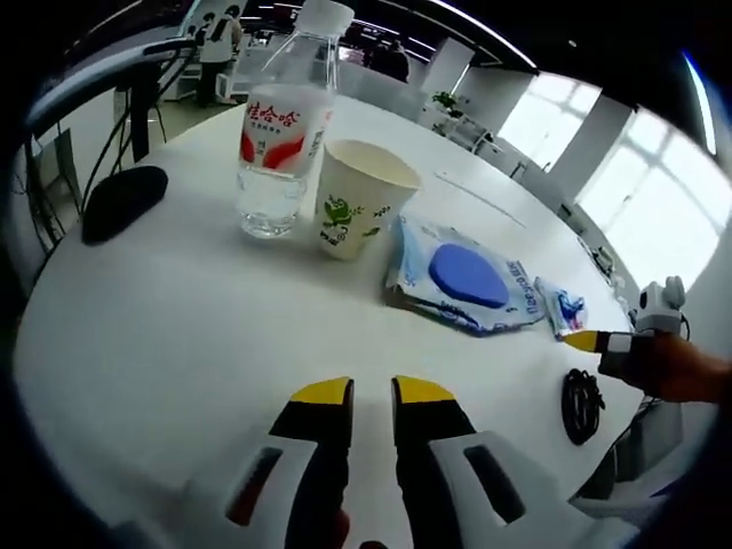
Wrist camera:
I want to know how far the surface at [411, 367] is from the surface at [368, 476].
8.1 cm
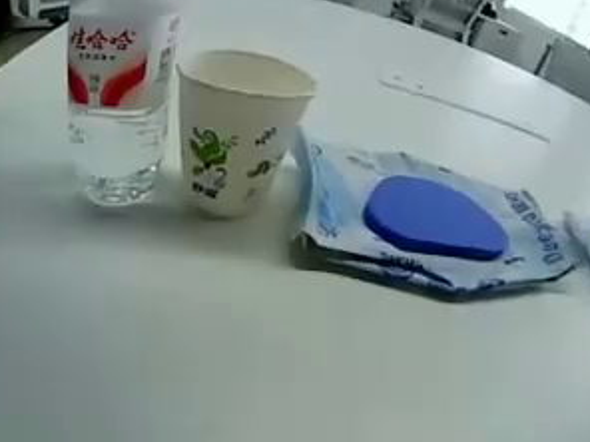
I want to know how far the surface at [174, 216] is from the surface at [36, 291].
8.9 cm
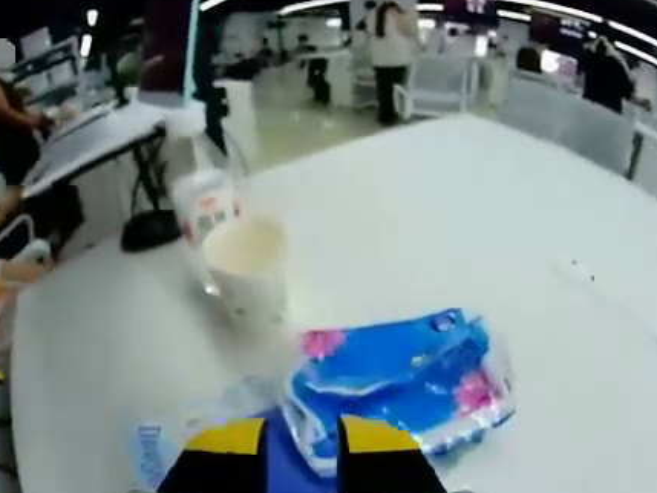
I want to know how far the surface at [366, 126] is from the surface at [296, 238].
311.2 cm
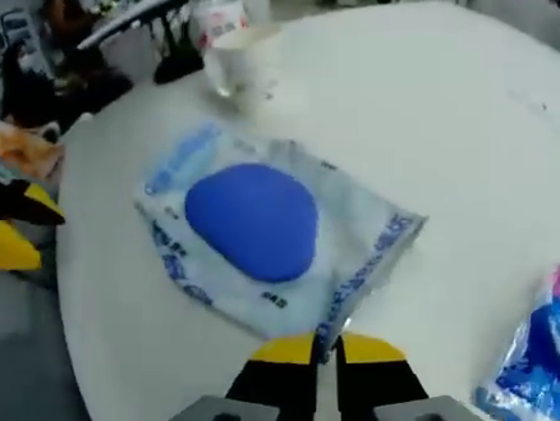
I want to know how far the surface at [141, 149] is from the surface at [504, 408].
38.8 cm
